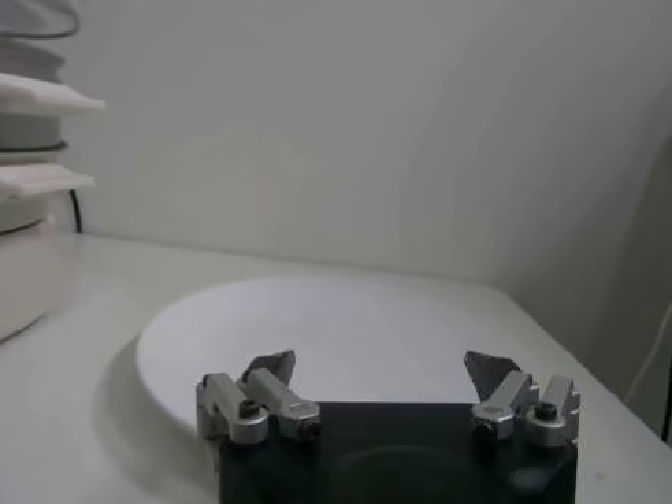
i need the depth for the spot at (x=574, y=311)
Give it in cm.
I'd estimate 71.9 centimetres.

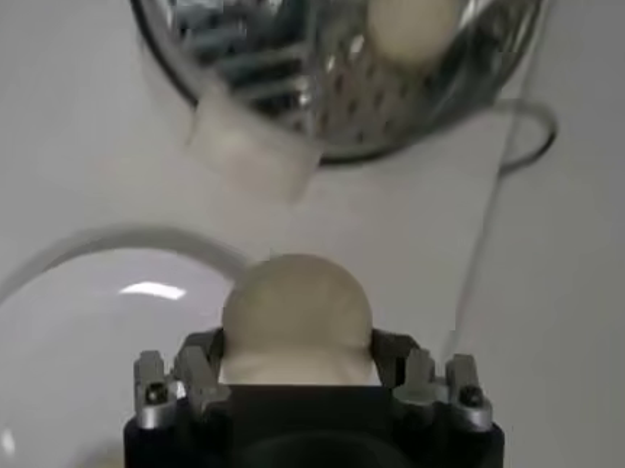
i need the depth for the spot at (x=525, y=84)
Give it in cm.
I'd estimate 62.6 centimetres.

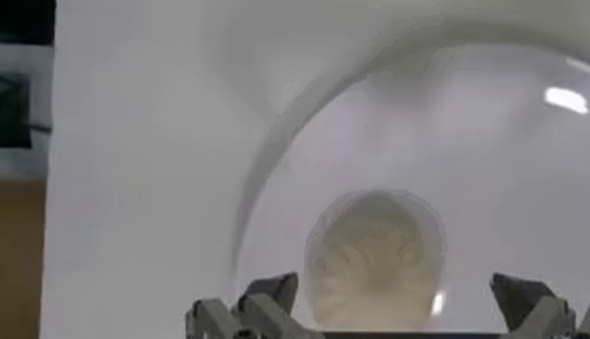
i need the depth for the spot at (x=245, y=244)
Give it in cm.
I'd estimate 32.9 centimetres.

